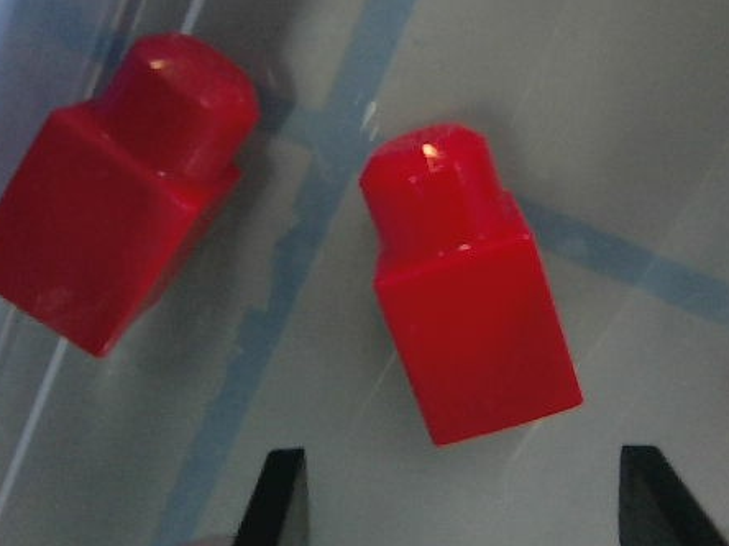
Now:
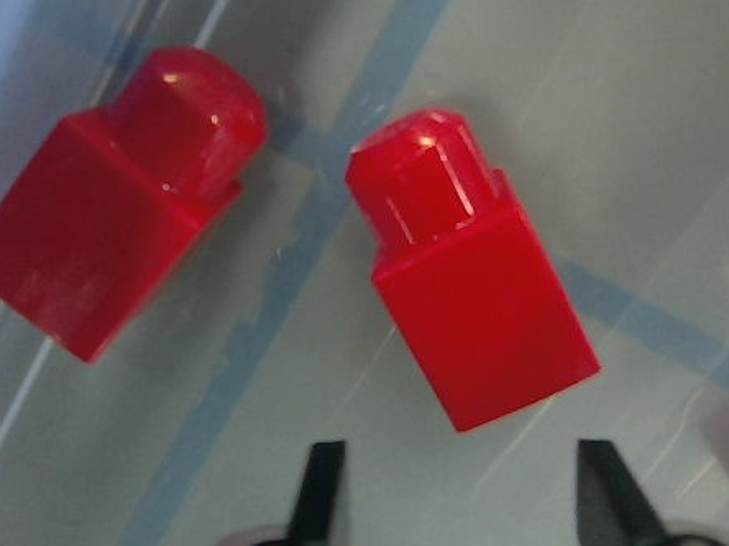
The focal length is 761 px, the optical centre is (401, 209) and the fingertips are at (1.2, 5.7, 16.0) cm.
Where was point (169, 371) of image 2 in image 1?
[184, 362]
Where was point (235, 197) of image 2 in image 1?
[234, 182]
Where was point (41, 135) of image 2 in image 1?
[33, 130]
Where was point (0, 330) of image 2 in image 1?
[15, 335]
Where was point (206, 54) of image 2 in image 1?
[192, 40]
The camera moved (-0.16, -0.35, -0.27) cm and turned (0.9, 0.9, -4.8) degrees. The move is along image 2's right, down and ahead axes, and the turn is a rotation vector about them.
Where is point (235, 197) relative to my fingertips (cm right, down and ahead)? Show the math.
In image 1: (234, 182)
Lens distortion: small
Without the rotation = (234, 182) rotated by (-0.9, -0.9, 4.8) degrees = (224, 179)
Parallax in y = 179 - 197 = -18 px
Pixels from centre = 179 - 209 = -30 px
Depth = (focal length * move down - pixels from centre * move ahead) / parallax = (761 * (-0.35) - (-30) * (-0.27)) / (-18) = (-266.35 - 8.1) / (-18) = -274.45 / (-18) = 15.2 cm
Right of the camera = (x - centre x) * depth / focal length = (235 - 401) * 15.2 / 761 = -3.3 cm
Down from the camera = (y - centre y) * depth / focal length = (197 - 209) * 15.2 / 761 = -0.2 cm
Offset = (right, down, depth) - fingertips = (-3.3, -0.2, 15.2) - (1.2, 5.7, 16.0) = (-4.5, -5.9, -0.8) cm
Between the fingers? no
